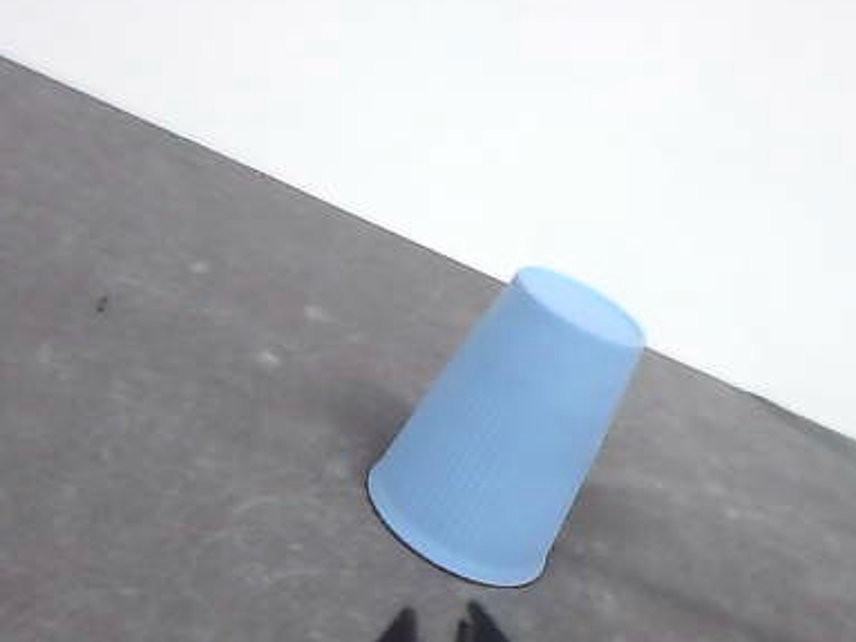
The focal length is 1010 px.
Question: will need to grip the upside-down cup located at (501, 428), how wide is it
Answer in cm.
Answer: 7.0 cm.

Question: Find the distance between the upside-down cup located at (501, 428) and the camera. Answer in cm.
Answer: 38.2 cm.

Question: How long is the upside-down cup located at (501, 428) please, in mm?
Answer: 125 mm.

